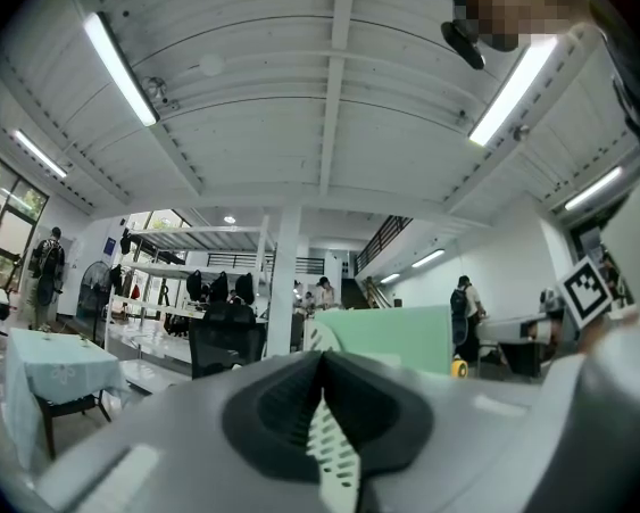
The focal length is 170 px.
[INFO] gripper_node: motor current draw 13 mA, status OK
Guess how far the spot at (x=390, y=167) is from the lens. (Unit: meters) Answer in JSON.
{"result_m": 2.00}
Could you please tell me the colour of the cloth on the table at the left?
Pale blue
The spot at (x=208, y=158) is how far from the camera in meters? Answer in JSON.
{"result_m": 1.86}
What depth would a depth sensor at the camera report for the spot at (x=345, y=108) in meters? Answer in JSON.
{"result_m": 1.36}
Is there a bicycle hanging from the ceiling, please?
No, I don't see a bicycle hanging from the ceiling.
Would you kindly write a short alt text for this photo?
A wide-angle view from a gripper shows a bright, white-walled indoor space with shelves, tables and several people.
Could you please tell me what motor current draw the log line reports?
The log line reports a motor current draw of 13 mA.
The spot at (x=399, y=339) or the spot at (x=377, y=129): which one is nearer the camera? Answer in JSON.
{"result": "spot at (x=399, y=339)"}
